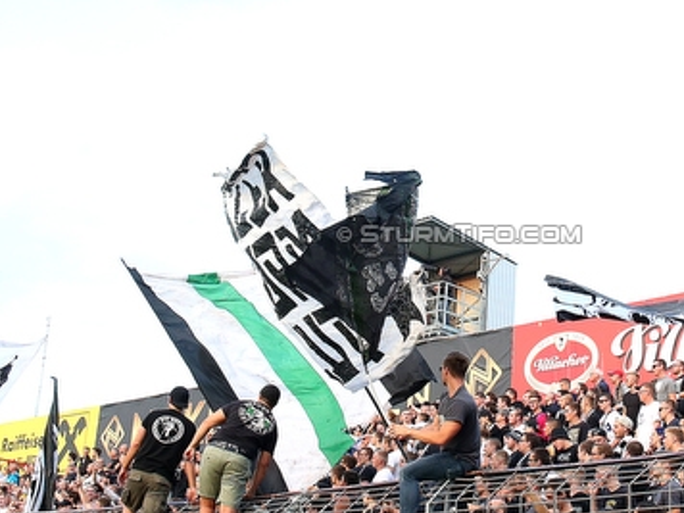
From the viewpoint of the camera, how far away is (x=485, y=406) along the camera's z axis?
19.0 meters

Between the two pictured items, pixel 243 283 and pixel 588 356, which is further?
pixel 588 356

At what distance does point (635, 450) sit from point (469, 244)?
2077 cm

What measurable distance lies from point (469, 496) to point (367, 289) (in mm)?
2731

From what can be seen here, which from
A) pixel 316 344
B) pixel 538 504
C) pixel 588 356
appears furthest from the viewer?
pixel 588 356

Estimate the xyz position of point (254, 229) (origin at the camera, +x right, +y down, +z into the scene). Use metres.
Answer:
(-0.93, -0.29, 12.76)

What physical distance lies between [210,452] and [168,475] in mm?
1263

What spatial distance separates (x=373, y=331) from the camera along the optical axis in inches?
483

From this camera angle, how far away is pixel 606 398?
17172mm

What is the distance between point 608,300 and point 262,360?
1110 centimetres

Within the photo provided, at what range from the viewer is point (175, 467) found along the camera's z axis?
1347cm

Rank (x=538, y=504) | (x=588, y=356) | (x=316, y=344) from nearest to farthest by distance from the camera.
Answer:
(x=538, y=504) → (x=316, y=344) → (x=588, y=356)

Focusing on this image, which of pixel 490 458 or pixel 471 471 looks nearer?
pixel 471 471

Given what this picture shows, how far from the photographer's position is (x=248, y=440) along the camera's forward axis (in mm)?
12423

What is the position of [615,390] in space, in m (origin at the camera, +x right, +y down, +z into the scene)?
(4.87, 2.40, 20.17)

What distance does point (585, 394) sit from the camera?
1791cm

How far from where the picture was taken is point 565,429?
47.8 feet

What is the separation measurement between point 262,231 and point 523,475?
4087 mm

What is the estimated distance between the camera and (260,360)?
13.3m

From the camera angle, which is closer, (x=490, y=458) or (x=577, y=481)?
(x=577, y=481)

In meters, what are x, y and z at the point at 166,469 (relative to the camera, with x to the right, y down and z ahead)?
(-1.97, 2.43, 13.46)

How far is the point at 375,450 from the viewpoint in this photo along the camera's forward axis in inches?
574

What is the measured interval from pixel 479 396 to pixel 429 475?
11.3 metres
